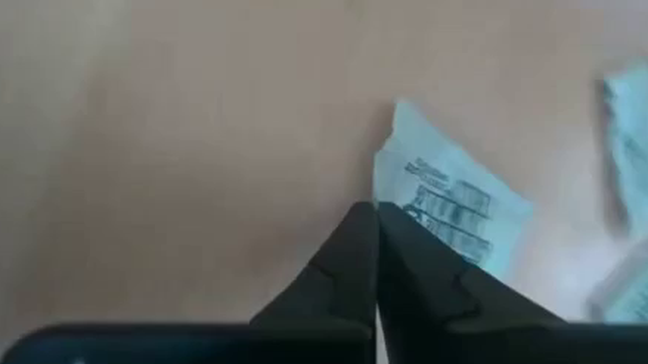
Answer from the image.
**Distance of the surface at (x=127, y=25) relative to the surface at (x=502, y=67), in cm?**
9.3 centimeters

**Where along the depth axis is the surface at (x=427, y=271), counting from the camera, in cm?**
7.2 centimeters

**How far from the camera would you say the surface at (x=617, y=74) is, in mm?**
152 millimeters

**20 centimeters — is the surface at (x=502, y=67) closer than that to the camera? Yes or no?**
yes

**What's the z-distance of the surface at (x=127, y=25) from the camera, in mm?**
75 millimeters

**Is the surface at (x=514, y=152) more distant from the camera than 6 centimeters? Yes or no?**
yes

